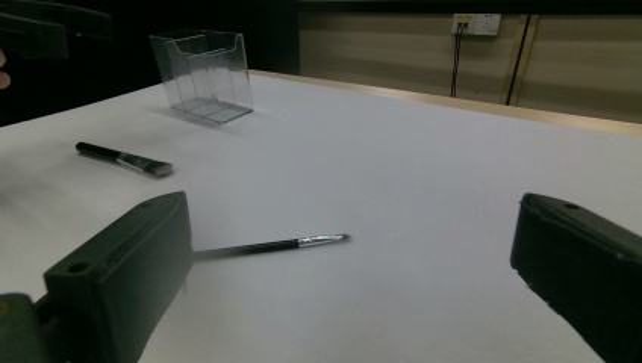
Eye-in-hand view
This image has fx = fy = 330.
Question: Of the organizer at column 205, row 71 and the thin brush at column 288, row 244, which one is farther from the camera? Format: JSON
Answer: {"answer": "organizer"}

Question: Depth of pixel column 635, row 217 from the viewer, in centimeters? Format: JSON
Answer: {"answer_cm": 22.8}

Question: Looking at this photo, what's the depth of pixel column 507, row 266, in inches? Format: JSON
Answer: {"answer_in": 7.8}

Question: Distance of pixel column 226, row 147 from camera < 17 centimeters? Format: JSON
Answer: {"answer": false}

